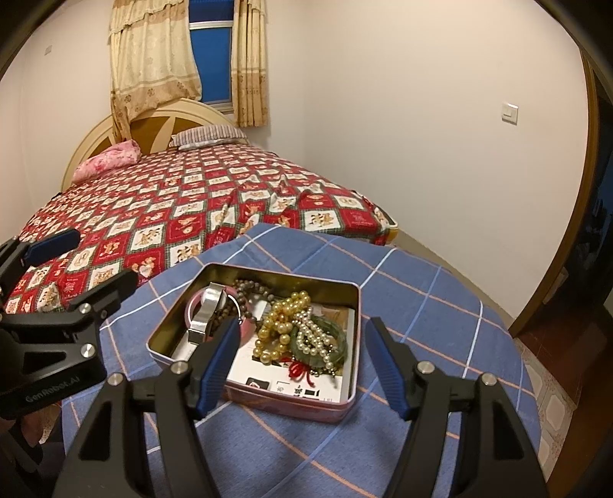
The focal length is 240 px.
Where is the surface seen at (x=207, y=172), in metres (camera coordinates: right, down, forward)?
(-0.383, -0.371, 0.878)

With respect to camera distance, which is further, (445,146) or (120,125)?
(120,125)

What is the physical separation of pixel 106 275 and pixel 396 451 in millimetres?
512

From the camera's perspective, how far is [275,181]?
2.347 feet

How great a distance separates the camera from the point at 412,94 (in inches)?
39.97

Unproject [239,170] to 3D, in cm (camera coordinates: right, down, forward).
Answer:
(-24.2, -36.8, 87.6)

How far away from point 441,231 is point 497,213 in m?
0.391

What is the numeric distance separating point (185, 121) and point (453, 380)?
7.540 ft

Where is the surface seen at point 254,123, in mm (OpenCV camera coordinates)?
(-418, -1305, 1912)

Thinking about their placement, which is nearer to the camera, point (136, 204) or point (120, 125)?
point (136, 204)

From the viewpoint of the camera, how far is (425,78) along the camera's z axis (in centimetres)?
88.2

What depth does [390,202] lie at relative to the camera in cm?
151.4

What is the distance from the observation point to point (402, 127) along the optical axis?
1.193 m

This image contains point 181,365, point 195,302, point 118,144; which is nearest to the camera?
point 181,365

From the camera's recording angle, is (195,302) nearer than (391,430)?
No

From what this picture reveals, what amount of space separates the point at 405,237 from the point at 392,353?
156.4cm

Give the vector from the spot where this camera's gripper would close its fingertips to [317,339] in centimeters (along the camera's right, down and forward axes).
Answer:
(1.6, 3.7, 8.4)

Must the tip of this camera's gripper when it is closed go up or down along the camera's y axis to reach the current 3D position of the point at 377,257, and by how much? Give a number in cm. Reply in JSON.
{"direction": "up", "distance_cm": 4.3}

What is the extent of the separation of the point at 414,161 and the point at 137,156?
1980 mm

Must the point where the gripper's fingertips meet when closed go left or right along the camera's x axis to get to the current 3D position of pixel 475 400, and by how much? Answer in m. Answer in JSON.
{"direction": "right", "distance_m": 0.061}

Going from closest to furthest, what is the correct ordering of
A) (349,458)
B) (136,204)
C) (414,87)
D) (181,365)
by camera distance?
(181,365) < (349,458) < (136,204) < (414,87)

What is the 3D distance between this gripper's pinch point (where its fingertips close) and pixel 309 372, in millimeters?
115

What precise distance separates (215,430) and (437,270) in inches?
15.16

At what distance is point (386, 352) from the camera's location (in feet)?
0.281

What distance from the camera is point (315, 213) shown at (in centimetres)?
51.8

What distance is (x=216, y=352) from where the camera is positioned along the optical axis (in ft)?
0.277

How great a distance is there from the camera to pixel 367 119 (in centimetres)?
142.2
